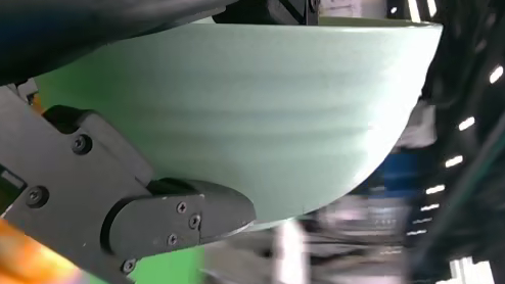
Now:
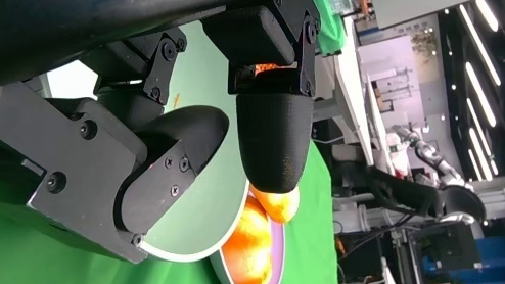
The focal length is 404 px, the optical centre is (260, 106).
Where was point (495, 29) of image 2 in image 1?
out of view
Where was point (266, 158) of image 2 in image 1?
moved
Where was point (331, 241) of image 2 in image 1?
hidden
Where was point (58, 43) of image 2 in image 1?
on the gripper
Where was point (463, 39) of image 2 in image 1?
out of view
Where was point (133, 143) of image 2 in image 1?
on the gripper
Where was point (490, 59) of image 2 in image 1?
out of view
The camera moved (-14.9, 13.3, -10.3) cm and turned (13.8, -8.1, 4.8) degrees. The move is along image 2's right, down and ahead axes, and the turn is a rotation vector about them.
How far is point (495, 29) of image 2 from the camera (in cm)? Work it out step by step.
Same point in image 1: out of view, so can't triangulate
Depth ≈ 542.9 cm
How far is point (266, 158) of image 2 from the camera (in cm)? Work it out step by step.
Same point in image 1: it moved, so can't triangulate
Depth ≈ 13.5 cm
